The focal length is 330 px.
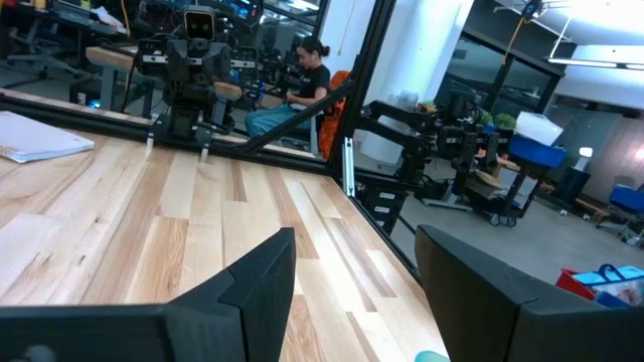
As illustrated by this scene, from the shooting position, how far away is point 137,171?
0.545m

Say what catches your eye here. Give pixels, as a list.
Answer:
- person [307,75]

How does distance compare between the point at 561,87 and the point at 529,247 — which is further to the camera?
the point at 561,87

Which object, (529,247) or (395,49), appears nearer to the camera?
(529,247)

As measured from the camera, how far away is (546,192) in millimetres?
4450

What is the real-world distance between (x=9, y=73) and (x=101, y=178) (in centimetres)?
429.3

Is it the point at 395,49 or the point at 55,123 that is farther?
the point at 395,49

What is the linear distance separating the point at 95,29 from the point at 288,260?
14.720 ft

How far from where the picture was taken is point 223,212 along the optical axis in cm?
50.1

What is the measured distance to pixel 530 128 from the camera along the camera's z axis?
10.514ft

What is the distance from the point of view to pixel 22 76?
3390 mm

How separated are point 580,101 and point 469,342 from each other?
5614mm

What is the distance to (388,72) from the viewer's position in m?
3.614

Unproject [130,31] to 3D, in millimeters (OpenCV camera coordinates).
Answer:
(-2152, -1687, 3557)

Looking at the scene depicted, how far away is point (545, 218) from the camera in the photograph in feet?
13.776

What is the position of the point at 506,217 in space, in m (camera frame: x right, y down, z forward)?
(1.955, 0.360, 3.492)

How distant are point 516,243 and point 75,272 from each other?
3.382 m

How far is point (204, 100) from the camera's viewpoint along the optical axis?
0.678m
